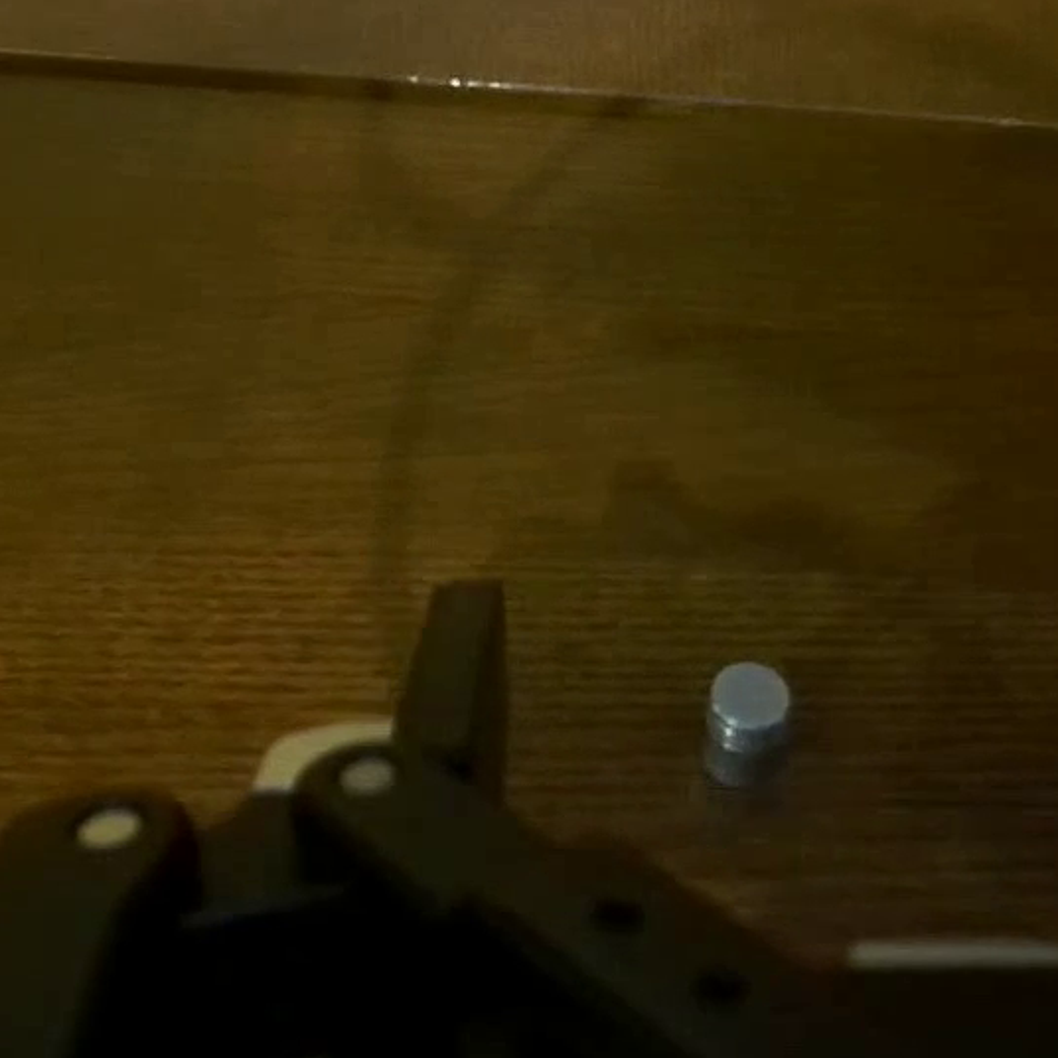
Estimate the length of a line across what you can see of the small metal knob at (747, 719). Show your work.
Actual size ≈ 1.8 cm
Endpoints: (742, 785), (753, 663)
Apparent size = √((753 - 742)² + (785 - 663)²) = 122 px
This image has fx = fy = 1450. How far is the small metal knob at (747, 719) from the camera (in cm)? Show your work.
Depth = focal length · actual size / apparent size = 1450 · 1.8 / 122 = 21.4 cm
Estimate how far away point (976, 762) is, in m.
0.217
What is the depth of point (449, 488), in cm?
24.8
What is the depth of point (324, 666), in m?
0.223
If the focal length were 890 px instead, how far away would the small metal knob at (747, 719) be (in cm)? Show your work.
Depth = focal length · actual size / apparent size = 890 · 1.8 / 122 = 13.1 cm
